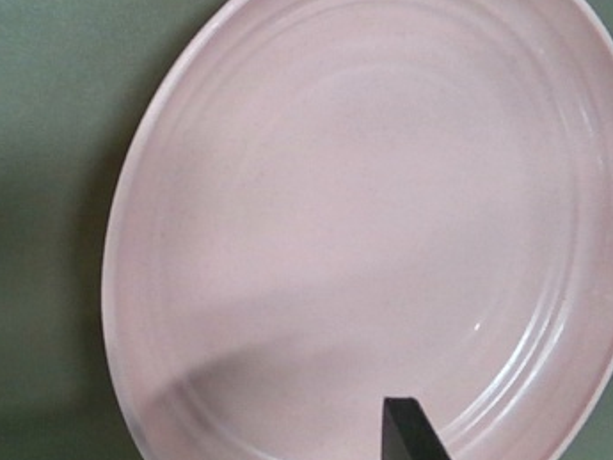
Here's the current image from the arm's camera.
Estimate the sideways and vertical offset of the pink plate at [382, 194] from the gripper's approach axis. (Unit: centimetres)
Right by 6.2 centimetres, up by 4.4 centimetres
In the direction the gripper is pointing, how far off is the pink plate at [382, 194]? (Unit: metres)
About 0.063 metres
